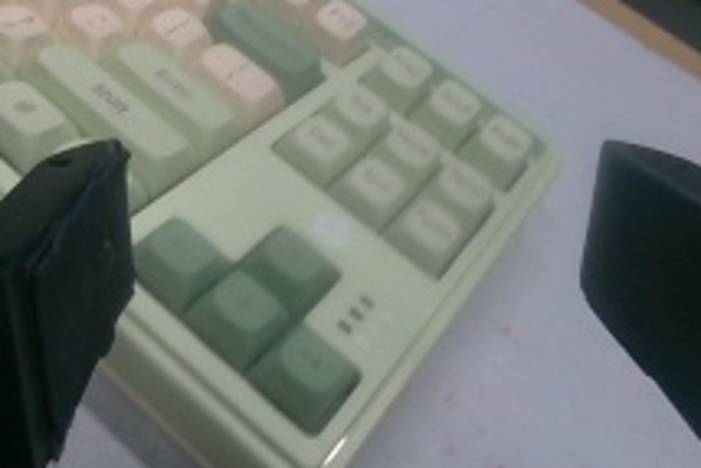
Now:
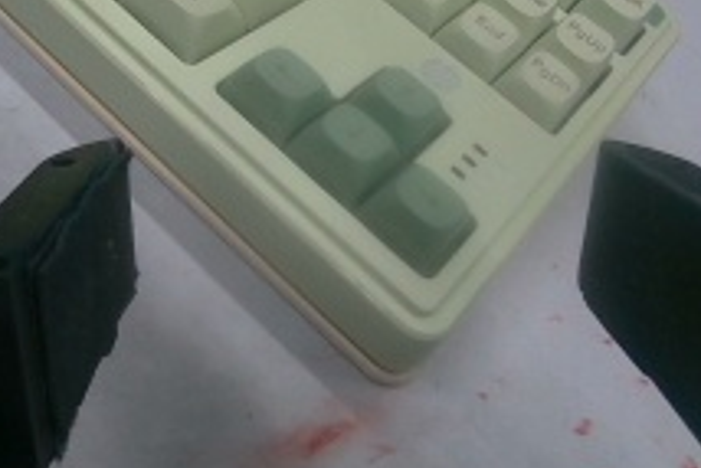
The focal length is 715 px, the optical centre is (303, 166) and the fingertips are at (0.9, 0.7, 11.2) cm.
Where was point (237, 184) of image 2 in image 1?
[137, 355]
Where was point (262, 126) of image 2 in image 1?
[160, 296]
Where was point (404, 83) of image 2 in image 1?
[293, 246]
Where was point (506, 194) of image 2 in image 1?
[390, 344]
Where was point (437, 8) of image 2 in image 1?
[328, 164]
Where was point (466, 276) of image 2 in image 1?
[350, 431]
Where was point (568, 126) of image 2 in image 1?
[451, 270]
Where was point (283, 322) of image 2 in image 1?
out of view
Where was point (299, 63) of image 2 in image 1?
[194, 234]
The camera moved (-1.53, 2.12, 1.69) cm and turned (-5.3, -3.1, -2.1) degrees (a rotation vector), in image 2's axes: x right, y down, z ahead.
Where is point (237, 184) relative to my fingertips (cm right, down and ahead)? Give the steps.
In image 1: (137, 355)
Lens distortion: small
Corrected for the turn = (137, 355) rotated by (5.3, 3.1, 2.1) degrees = (175, 279)
Parallax in y = 279 - 184 = 95 px
Pixels from centre = 279 - 166 = 113 px
Depth = (focal length × move down - pixels from centre × move ahead) / parallax = (715 × 2.12 - 113 × 1.69) / 95 = (1515.8 - 190.97) / 95 = 1324.83 / 95 = 13.9 cm
Right of the camera = (x - centre x) × depth / focal length = (237 - 303) × 13.9 / 715 = -1.3 cm
Down from the camera = (y - centre y) × depth / focal length = (184 - 166) × 13.9 / 715 = 0.3 cm
Offset = (right, down, depth) - fingertips = (-1.3, 0.3, 13.9) - (0.9, 0.7, 11.2) = (-2.2, -0.4, 2.7) cm
Between the fingers? no
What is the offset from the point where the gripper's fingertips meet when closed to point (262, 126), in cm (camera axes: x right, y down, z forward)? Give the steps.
In image 1: (160, 296)
Lens distortion: small
Corrected for the turn = (160, 296) rotated by (5.3, 3.1, 2.1) degrees = (198, 223)
Parallax in y = 223 - 126 = 97 px
Pixels from centre = 223 - 166 = 57 px
Depth = (focal length × move down - pixels from centre × move ahead) / parallax = (715 × 2.12 - 57 × 1.69) / 97 = (1515.8 - 96.33) / 97 = 1419.47 / 97 = 14.6 cm
Right of the camera = (x - centre x) × depth / focal length = (262 - 303) × 14.6 / 715 = -0.8 cm
Down from the camera = (y - centre y) × depth / focal length = (126 - 166) × 14.6 / 715 = -0.8 cm
Offset = (right, down, depth) - fingertips = (-0.8, -0.8, 14.6) - (0.9, 0.7, 11.2) = (-1.7, -1.5, 3.4) cm
Between the fingers? no
